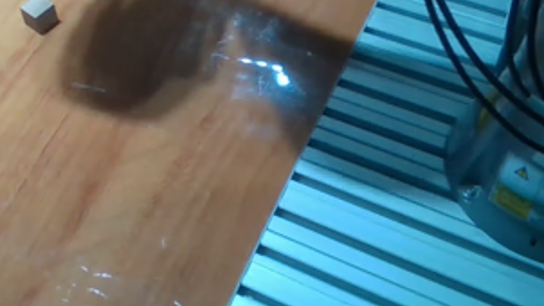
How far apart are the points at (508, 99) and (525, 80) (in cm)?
2.7
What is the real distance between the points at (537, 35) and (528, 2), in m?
0.035
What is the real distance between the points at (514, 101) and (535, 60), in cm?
4.1
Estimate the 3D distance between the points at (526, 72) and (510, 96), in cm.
2.7
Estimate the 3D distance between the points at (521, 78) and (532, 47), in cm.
2.7
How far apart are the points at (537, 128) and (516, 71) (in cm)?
5.1
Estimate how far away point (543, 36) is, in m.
0.687
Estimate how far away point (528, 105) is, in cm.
68.9
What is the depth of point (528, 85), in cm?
68.8
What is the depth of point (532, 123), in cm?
69.2
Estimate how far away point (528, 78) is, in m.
0.689
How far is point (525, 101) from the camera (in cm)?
69.2
